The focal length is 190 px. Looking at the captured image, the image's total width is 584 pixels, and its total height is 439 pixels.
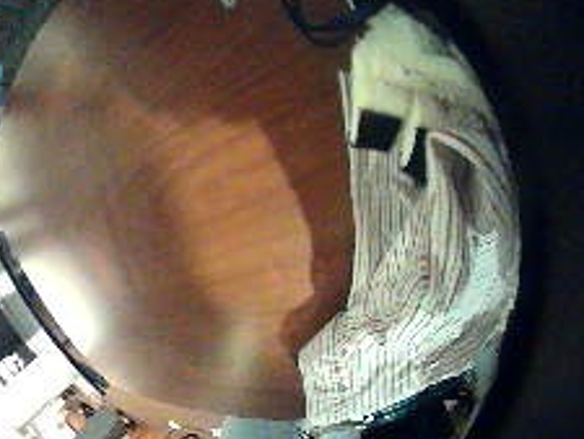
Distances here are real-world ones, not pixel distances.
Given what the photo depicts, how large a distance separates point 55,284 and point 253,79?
1.251 feet

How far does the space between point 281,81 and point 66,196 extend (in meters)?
0.219

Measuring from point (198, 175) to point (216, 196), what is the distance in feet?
0.060

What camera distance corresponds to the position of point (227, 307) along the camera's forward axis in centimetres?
14.9

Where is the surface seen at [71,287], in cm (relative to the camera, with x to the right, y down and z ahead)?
(-28.9, 9.4, 13.5)

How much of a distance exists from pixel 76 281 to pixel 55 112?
22.1cm

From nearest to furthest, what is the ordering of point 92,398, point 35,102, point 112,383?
point 35,102, point 112,383, point 92,398

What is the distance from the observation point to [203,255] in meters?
0.134

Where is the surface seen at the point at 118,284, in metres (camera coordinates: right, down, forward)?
(-0.172, 0.069, 0.137)

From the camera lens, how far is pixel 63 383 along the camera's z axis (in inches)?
66.24

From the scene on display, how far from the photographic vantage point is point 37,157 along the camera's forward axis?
81 millimetres

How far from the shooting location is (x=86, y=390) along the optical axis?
6.520ft

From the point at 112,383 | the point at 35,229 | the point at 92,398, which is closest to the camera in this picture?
the point at 35,229

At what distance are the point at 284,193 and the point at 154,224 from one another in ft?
0.323

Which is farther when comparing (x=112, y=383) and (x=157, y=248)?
(x=112, y=383)

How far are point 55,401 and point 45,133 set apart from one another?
919.6 centimetres

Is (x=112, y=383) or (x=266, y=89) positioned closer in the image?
(x=266, y=89)

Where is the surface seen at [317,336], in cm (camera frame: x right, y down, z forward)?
(2.8, 8.6, 14.7)

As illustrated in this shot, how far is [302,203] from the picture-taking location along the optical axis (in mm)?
129

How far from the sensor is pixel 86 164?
99 millimetres

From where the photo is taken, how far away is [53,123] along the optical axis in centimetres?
7.9

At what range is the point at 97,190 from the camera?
108 mm

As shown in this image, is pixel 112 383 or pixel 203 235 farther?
pixel 112 383
